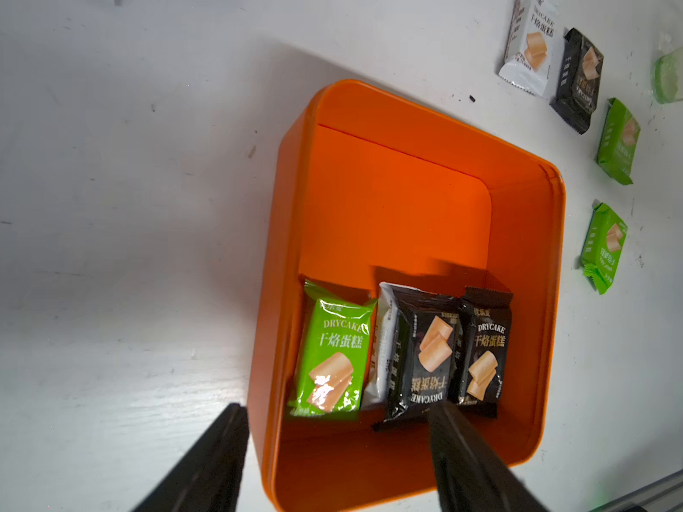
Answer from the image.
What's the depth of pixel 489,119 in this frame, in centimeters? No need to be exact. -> 24
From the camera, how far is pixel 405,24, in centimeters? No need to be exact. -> 21
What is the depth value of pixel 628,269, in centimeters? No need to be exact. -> 35
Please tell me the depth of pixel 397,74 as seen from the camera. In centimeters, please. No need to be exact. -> 21
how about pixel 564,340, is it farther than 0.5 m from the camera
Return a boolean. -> False
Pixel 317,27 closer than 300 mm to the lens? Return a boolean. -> True
